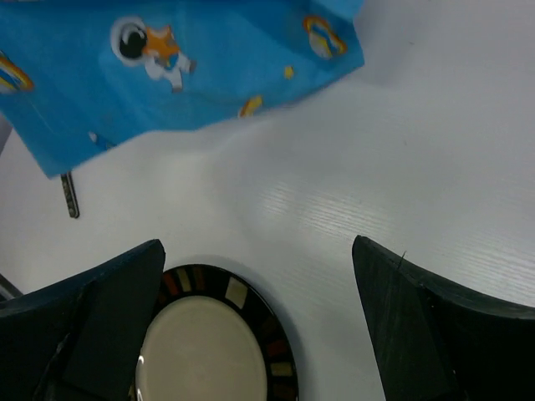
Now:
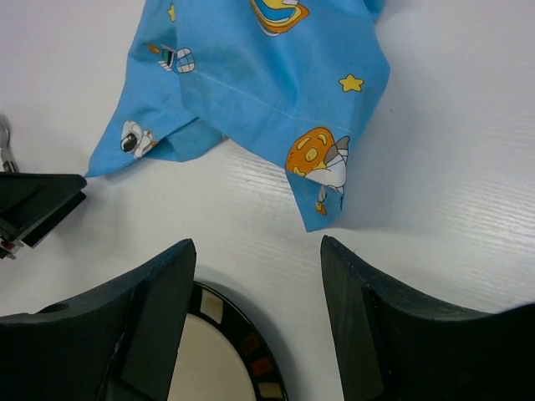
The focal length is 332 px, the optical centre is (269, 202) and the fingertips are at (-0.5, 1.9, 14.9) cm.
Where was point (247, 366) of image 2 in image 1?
[262, 346]
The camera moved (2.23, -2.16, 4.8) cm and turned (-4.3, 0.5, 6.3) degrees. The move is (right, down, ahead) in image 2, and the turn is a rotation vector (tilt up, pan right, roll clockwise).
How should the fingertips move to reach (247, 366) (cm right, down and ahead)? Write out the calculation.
Same point in image 1: (262, 346)
Lens distortion: small
Corrected for the turn = (262, 346) rotated by (4.3, -0.5, -6.3) degrees = (273, 317)
Shift in y = 317 − 366 = -49 px
Pixels from centre = 317 − 202 = 115 px
Depth = (focal length × move down − pixels from centre × move ahead) ÷ shift = (332 × (-2.16) − 115 × 4.8) ÷ (-49) = (-717.12 − 552) ÷ (-49) = -1269.12 ÷ (-49) = 25.9 cm
Right of the camera = (x − centre x) × depth ÷ focal length = (247 − 269) × 25.9 ÷ 332 = -1.7 cm
Down from the camera = (y − centre y) × depth ÷ focal length = (366 − 202) × 25.9 ÷ 332 = 12.8 cm
Offset = (right, down, depth) − fingertips = (-1.7, 12.8, 25.9) − (-0.5, 1.9, 14.9) = (-1.2, 10.9, 11.0) cm
Between the fingers? no
